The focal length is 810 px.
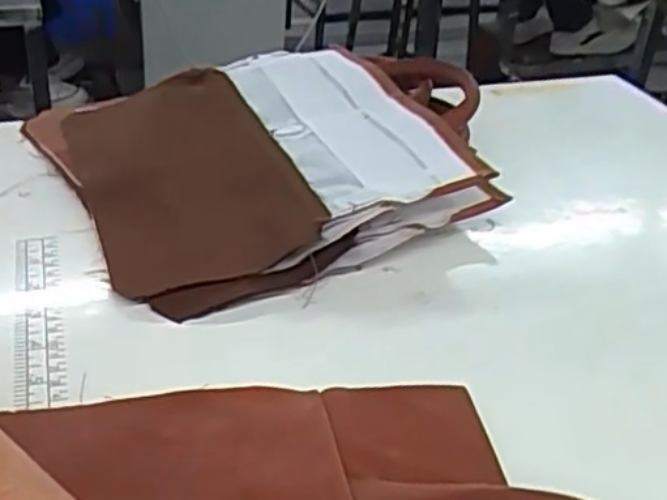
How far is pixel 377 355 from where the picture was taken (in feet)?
1.47

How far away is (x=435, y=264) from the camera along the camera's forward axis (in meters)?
0.46

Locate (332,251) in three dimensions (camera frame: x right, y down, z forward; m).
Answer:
(-0.001, 0.001, 0.438)

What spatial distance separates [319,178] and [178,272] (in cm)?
11.1

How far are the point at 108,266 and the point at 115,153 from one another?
117 mm

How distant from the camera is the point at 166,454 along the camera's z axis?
315 mm

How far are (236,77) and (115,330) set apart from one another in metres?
0.28

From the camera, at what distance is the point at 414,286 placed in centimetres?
45.0

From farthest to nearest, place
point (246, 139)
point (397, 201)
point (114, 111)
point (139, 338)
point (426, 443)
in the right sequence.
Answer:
1. point (114, 111)
2. point (246, 139)
3. point (397, 201)
4. point (139, 338)
5. point (426, 443)

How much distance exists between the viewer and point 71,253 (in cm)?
44.5

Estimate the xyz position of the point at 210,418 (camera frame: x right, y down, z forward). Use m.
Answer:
(-0.052, 0.070, 0.333)

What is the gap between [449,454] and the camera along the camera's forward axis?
0.33m

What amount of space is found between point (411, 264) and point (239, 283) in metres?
0.10

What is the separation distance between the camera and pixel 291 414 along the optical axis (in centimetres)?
33.7

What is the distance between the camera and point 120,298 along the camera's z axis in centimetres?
40.7

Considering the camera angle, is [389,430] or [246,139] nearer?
[389,430]

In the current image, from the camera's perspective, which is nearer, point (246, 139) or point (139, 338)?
point (139, 338)

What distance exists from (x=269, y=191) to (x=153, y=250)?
79 millimetres

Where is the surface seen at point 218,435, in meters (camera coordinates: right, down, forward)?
(-0.047, 0.075, 0.324)

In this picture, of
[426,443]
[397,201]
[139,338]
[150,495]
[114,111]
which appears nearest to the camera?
[150,495]

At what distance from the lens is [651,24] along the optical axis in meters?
1.73

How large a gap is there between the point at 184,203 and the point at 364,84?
174 millimetres

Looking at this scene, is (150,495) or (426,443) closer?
(150,495)
